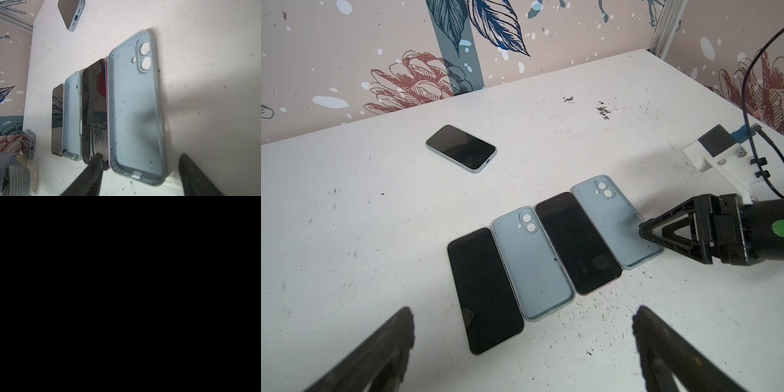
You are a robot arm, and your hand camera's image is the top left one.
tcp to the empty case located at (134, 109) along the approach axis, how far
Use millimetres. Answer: Roughly 52 millimetres ahead of the tips.
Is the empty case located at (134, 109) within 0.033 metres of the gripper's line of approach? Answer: Yep.
